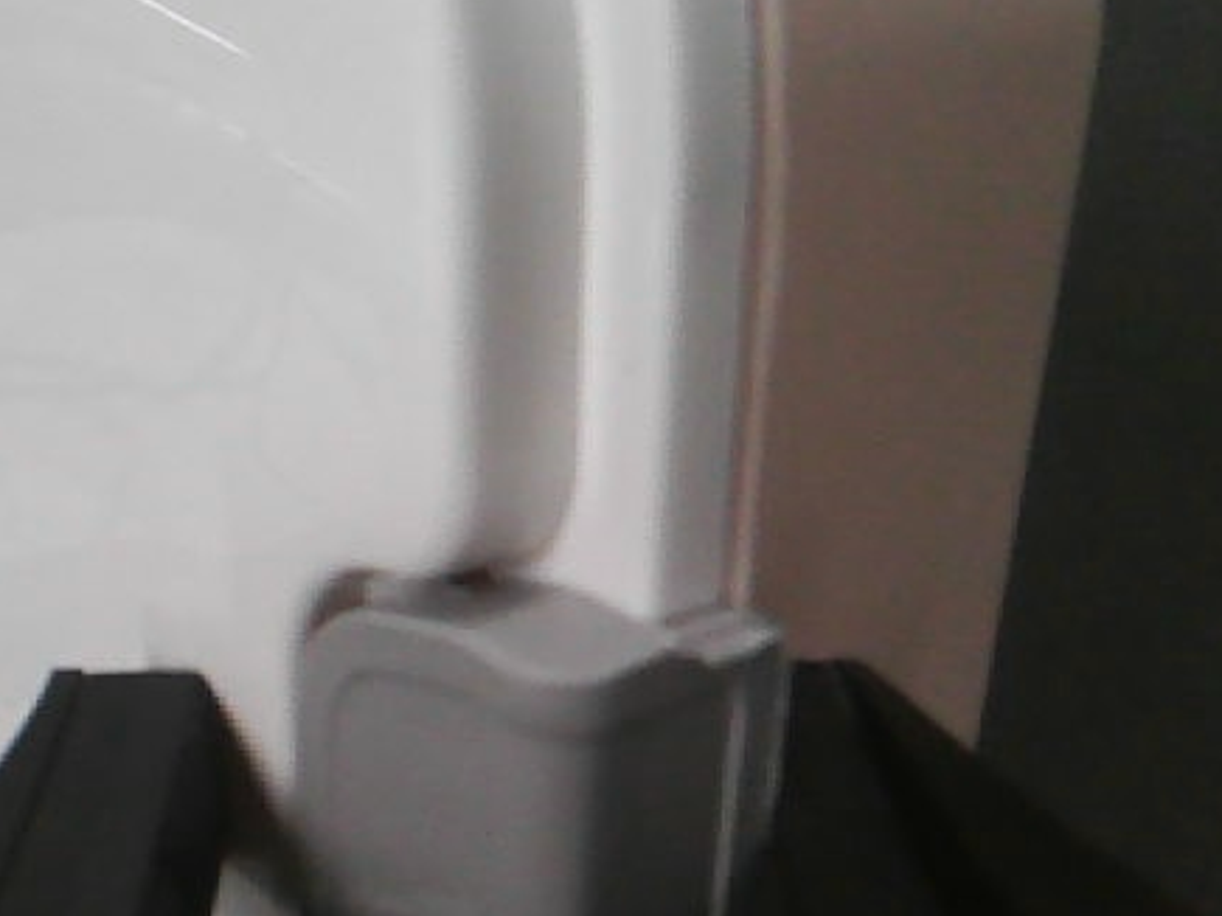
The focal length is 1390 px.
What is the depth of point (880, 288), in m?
0.09
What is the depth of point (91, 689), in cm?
10.1
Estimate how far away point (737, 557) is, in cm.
9.1
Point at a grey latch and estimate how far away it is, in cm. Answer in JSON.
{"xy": [537, 771], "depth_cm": 8.2}
